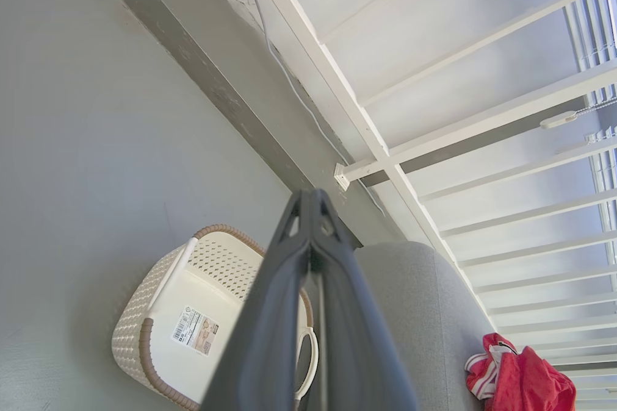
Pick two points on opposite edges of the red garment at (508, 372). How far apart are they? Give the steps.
Physical span ≈ 14.0 cm
Edge pixels: (470, 372), (559, 372)
Span in pixels = 559 − 470 = 89 px
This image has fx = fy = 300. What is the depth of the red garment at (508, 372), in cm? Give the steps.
Depth = focal length × physical span ÷ span in pixels = 300 × 14.0 ÷ 89 = 47.2 cm
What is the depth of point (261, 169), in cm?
79.6
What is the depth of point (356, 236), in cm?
94.2
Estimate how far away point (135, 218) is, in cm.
49.2
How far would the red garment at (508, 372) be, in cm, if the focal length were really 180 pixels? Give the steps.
Depth = focal length × physical span ÷ span in pixels = 180 × 14.0 ÷ 89 = 28.3 cm
